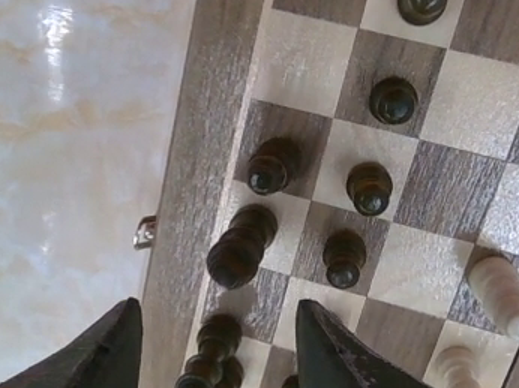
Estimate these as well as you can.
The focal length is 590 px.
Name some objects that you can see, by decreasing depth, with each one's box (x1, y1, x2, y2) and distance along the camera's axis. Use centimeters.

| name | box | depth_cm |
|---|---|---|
| dark brown chess piece | [322, 229, 366, 289] | 19.6 |
| dark brown chess piece | [346, 162, 393, 217] | 18.4 |
| dark brown chess piece | [248, 138, 302, 195] | 17.6 |
| dark brown chess piece | [369, 76, 418, 126] | 17.4 |
| dark brown chess piece | [206, 205, 278, 289] | 17.3 |

